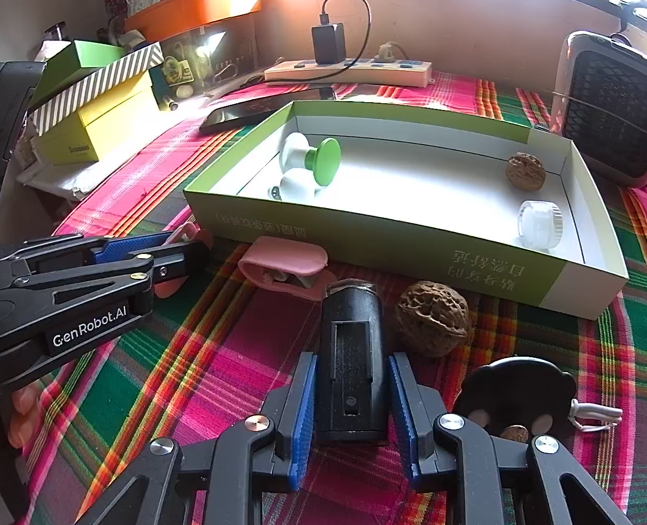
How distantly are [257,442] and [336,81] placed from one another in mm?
466

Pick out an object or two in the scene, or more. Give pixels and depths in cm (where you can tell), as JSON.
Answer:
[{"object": "box", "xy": [394, 246], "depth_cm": 14.1}, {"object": "white cord", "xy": [597, 414]}]

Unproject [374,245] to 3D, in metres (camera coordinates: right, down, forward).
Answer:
(0.023, -0.008, 0.145)

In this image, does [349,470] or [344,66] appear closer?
[349,470]

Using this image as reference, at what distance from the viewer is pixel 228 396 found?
0.409ft

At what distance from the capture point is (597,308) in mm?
111

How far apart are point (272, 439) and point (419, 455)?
0.122 feet

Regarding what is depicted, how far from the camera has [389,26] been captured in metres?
0.446

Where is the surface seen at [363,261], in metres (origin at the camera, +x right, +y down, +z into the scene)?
(0.020, -0.001, 0.157)

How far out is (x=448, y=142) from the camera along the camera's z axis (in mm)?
230

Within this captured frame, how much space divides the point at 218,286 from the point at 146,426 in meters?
0.084

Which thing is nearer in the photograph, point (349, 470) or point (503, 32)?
point (349, 470)

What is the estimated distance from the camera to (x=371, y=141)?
0.252 meters

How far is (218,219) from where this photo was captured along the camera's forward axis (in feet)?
0.583

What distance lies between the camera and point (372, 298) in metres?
0.126

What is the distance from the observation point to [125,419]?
0.119 m

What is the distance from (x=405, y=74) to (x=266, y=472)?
45.0 centimetres

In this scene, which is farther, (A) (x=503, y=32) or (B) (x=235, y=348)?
(A) (x=503, y=32)
